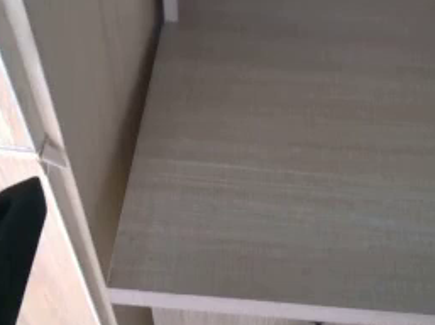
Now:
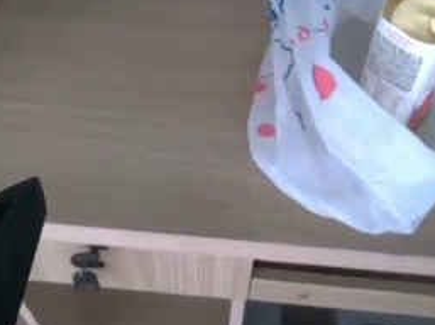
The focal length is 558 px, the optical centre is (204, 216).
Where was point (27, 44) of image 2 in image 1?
[211, 95]
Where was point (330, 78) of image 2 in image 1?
out of view
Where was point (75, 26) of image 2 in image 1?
[255, 73]
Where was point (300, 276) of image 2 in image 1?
out of view
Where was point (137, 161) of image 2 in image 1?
[365, 230]
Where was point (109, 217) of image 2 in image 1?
[353, 296]
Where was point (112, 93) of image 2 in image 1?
[316, 151]
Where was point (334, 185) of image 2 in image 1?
out of view
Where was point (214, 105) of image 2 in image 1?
[426, 164]
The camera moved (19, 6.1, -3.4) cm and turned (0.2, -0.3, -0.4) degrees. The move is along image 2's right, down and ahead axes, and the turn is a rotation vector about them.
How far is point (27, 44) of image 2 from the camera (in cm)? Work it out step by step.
In image 1: (211, 95)
Lens distortion: small
With the camera's turn undone = (211, 95) rotated by (-0.2, 0.3, 0.4) degrees = (215, 97)
Shift in x = 215 - 27 = 188 px
Pixels from centre = 215 - 204 = 11 px
Depth = (focal length * move right - pixels from centre * move ahead) / shift = (558 * 19 - 11 * (-3.4)) / 188 = (10602 - (-37.4)) / 188 = 10639.4 / 188 = 56.6 cm
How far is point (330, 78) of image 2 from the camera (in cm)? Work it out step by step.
In image 1: out of view, so can't triangulate
Depth ~ 40.5 cm
